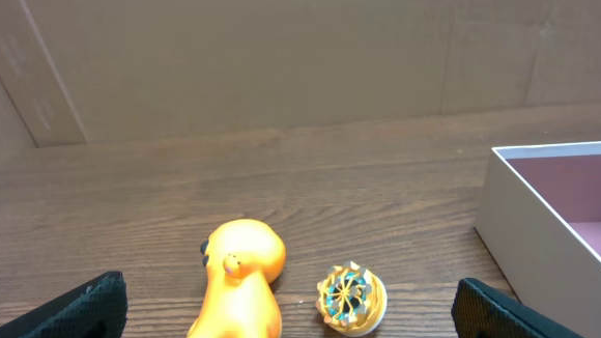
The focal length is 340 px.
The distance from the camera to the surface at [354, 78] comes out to 57 centimetres.
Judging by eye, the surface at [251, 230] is 29 centimetres from the camera.
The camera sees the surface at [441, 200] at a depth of 39 centimetres.
